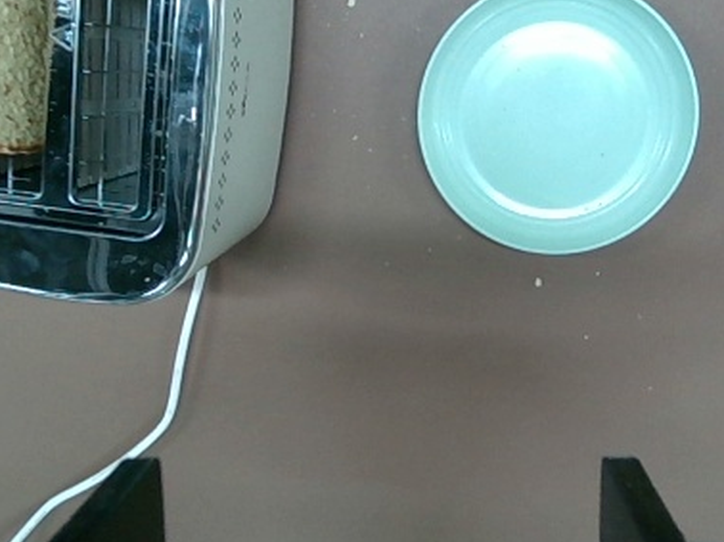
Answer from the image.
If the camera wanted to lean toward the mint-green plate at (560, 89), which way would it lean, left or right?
right
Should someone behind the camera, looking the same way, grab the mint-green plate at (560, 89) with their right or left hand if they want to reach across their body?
left
